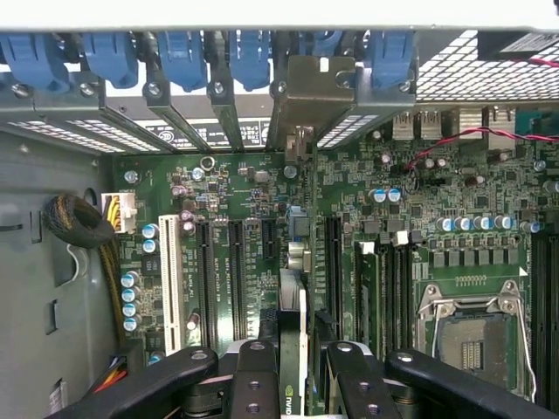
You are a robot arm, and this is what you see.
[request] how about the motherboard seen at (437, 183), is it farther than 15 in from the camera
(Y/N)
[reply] N
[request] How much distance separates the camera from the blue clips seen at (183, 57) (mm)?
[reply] 95 mm
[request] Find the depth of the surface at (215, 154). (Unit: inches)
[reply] 9 in
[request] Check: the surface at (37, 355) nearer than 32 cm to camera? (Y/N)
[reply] Y
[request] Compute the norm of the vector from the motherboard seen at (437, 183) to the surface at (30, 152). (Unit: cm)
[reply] 22 cm
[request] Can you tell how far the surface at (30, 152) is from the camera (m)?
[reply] 0.15 m
